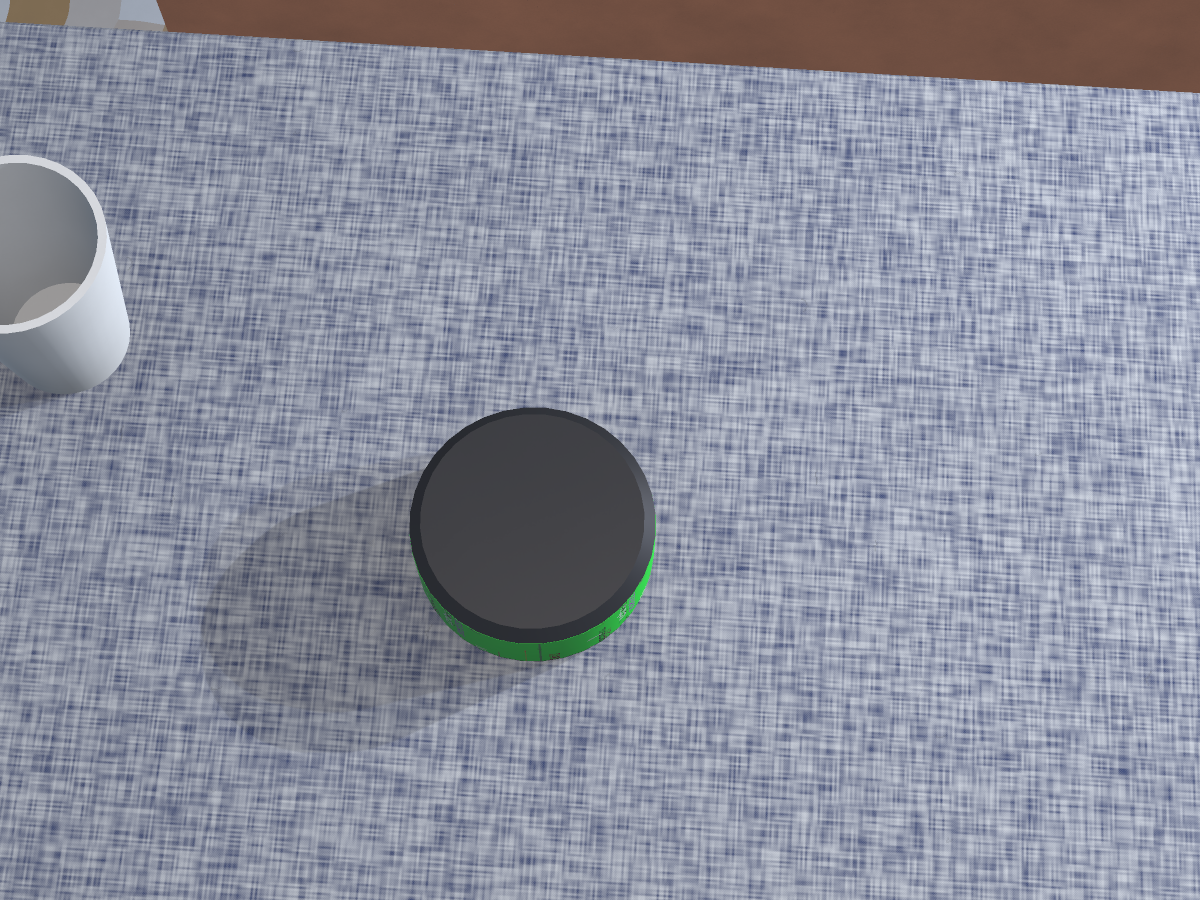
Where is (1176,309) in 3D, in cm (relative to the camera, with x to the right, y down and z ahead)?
(21.5, -5.2, 77.3)

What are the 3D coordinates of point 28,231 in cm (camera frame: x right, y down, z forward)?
(-20.4, -7.8, 73.7)

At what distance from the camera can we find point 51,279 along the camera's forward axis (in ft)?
2.52

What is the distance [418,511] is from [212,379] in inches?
4.21

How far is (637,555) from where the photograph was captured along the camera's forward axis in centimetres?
70.5

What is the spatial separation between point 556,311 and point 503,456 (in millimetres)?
79

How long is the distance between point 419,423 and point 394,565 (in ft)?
0.18

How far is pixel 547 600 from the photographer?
2.295 ft

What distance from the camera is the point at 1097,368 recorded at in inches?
30.11

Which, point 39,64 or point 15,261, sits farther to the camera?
point 39,64

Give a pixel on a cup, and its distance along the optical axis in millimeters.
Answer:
[49, 272], 763 millimeters

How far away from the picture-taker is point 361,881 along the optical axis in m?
0.70

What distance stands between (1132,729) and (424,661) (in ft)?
0.81

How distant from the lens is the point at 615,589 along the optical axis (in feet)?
2.30

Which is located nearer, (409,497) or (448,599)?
(448,599)

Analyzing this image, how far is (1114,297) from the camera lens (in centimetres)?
77.4

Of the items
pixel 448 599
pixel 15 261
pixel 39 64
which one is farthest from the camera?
pixel 39 64

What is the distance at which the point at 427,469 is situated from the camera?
718 mm
